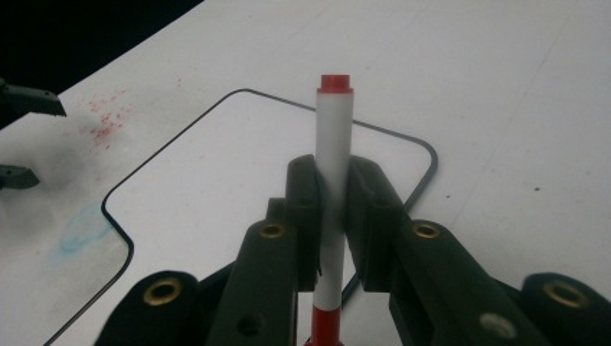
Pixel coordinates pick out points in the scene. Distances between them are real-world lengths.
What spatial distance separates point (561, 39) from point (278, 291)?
11.32 inches

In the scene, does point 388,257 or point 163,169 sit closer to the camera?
point 388,257

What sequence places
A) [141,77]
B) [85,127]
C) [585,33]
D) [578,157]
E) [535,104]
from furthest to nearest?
[141,77], [85,127], [585,33], [535,104], [578,157]

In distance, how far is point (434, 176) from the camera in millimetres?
181

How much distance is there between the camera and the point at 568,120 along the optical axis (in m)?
0.182

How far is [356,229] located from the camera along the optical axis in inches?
3.27

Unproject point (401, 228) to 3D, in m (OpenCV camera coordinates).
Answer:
(0.022, 0.013, 0.072)

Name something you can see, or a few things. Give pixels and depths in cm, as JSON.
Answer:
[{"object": "marker", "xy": [335, 179], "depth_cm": 9.3}]

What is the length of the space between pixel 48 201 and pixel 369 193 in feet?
1.011

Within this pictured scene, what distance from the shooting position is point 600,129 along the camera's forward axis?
0.569 ft

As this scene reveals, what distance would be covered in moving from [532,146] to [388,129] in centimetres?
8.4

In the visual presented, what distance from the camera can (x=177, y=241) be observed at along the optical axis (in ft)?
0.648

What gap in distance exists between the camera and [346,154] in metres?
0.092

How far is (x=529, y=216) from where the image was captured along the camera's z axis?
15.2 cm

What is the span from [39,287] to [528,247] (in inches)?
11.44

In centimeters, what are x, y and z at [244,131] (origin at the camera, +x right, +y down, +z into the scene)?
(-4.9, -3.3, 25.5)

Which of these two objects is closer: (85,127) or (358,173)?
(358,173)

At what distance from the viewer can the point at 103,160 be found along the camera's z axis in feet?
0.954
